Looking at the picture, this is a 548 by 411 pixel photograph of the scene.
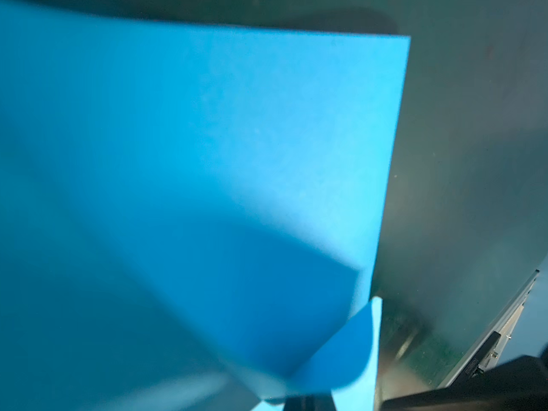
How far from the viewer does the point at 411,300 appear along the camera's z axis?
0.143 meters

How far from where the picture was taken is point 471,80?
98 mm

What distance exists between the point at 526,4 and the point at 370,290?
0.123m

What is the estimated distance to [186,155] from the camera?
0.166ft

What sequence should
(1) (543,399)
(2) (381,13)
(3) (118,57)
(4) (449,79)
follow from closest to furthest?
(3) (118,57)
(2) (381,13)
(4) (449,79)
(1) (543,399)

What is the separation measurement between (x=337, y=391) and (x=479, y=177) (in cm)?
12.1

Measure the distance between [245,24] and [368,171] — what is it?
0.154ft

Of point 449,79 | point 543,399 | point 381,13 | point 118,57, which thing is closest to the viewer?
point 118,57

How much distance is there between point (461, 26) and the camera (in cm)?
8.3

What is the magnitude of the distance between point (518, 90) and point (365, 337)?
0.135 meters

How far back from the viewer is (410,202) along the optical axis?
0.341 feet

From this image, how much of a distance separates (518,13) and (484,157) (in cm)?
5.8

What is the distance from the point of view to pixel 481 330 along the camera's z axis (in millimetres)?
332

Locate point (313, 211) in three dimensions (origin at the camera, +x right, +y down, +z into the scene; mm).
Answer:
(10, 1, 71)

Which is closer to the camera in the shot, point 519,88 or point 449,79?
point 449,79

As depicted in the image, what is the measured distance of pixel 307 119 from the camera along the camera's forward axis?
0.060m

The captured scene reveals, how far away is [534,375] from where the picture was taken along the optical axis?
0.130m

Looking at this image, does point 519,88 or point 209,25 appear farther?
point 519,88

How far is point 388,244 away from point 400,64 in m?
0.059

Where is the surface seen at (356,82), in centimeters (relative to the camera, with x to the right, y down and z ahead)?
(1.9, -2.6, 6.4)

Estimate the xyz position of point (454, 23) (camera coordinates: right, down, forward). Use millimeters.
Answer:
(54, -51, 80)

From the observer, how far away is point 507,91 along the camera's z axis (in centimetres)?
12.1

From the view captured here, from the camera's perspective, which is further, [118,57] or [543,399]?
[543,399]
